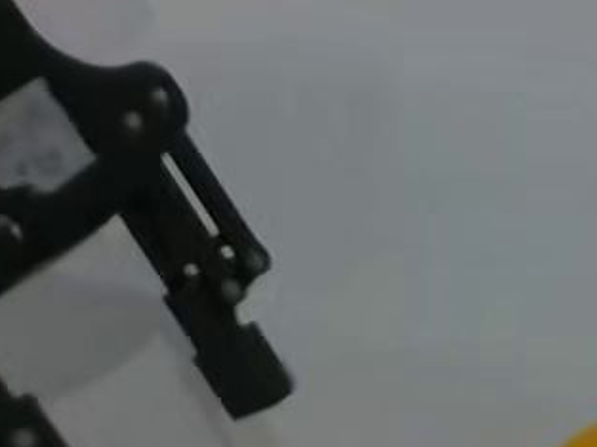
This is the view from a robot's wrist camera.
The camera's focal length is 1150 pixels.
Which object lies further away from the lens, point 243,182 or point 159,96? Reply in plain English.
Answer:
Point 243,182 is farther.
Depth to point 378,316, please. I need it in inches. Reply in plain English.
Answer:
Maybe 13.1 in.
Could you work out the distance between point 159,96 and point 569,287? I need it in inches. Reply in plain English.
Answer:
Roughly 6.6 in in a straight line.
